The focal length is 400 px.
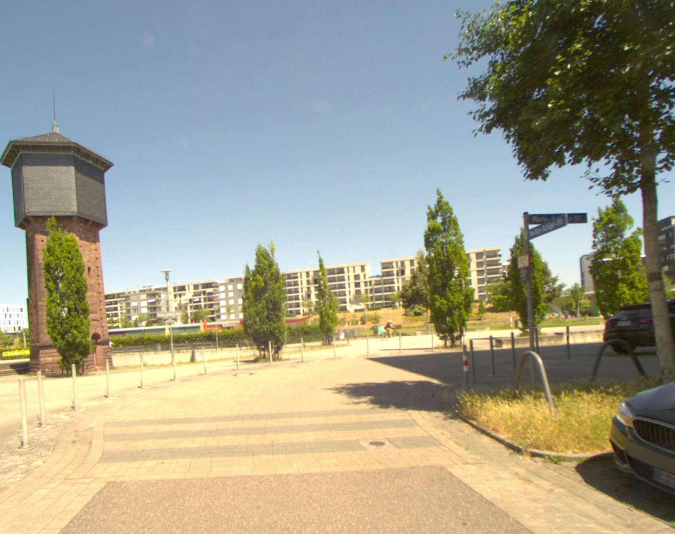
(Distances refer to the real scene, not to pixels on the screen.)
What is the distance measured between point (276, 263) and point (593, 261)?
16.9m

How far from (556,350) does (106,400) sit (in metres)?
16.7

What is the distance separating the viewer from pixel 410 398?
884cm

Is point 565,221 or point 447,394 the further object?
point 447,394

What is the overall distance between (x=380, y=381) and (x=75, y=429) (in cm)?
775

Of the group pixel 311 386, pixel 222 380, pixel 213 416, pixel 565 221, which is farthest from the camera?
pixel 222 380

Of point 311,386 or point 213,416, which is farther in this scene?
point 311,386

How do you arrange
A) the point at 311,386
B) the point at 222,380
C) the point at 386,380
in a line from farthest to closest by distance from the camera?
the point at 222,380
the point at 386,380
the point at 311,386

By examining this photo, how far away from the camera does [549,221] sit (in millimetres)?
6696

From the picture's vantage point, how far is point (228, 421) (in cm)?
679

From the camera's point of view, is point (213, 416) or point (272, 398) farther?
point (272, 398)

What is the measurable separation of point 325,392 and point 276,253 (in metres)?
10.2

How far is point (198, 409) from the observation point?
7.91 metres

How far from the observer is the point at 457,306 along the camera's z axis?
20.2 m

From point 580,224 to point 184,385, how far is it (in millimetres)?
10385

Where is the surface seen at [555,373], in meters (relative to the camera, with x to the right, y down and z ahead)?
(5.45, 2.79, 11.17)

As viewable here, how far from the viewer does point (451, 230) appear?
21.1m

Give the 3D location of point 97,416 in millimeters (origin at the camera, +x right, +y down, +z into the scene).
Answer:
(-5073, 3108, 7458)

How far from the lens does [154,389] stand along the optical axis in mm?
10923

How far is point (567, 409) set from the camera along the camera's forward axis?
5.84m

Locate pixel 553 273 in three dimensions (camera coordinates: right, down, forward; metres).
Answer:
(19.76, 1.00, 42.75)

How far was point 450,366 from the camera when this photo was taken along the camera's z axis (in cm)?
1390

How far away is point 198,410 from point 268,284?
10114 millimetres
